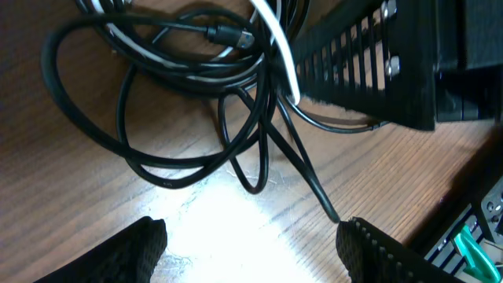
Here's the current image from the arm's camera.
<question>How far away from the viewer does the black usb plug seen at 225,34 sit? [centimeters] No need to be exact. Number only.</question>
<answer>16</answer>
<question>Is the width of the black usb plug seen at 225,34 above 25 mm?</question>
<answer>No.</answer>
